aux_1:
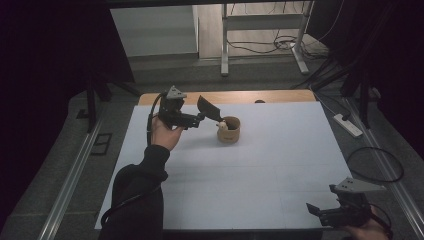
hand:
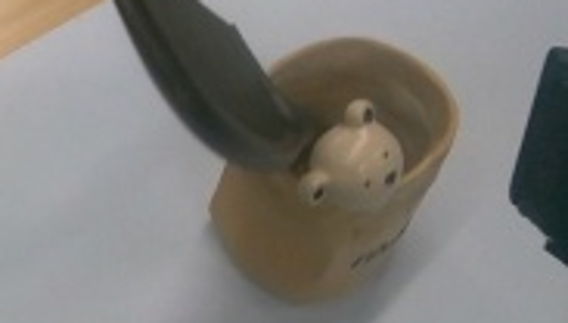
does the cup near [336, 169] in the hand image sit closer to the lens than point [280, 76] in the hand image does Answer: yes
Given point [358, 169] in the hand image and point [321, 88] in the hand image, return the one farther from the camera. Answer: point [321, 88] in the hand image
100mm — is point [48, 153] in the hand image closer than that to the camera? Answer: no
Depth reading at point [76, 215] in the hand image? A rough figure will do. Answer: 292mm
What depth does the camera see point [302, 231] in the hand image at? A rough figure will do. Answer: 245mm
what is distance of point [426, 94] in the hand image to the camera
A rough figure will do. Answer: 268mm
